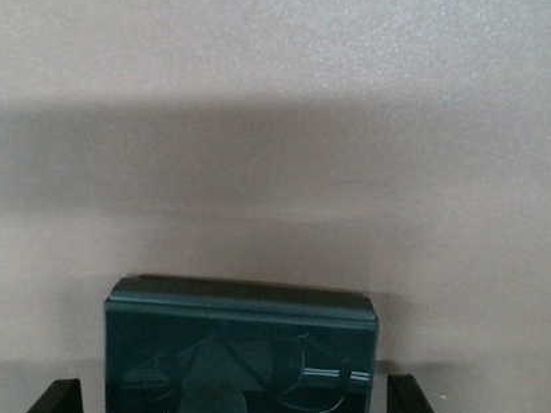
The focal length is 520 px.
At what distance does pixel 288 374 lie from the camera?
0.135 metres

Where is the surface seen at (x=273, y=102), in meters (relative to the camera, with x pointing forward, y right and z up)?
(0.130, -0.001, 0.026)

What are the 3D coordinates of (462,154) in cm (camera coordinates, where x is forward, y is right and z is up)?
(13.1, 4.7, 1.3)

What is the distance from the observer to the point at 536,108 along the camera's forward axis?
0.419 feet

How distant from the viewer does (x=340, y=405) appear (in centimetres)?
13.7

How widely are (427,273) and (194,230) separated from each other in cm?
6.3

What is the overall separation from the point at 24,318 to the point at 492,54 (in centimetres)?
14.5

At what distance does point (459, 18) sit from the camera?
124mm

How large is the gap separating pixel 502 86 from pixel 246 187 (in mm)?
69

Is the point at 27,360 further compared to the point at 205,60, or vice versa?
the point at 27,360

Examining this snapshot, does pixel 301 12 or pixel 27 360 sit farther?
pixel 27 360

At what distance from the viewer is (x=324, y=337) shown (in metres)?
0.133

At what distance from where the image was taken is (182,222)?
0.456ft

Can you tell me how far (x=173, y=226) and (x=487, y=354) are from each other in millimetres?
93

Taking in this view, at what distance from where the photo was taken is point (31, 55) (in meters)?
0.130

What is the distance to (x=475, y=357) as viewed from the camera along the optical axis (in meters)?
0.144

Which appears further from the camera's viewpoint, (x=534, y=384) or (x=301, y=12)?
(x=534, y=384)

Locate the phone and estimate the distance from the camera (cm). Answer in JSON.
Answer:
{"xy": [241, 412], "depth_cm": 13.8}
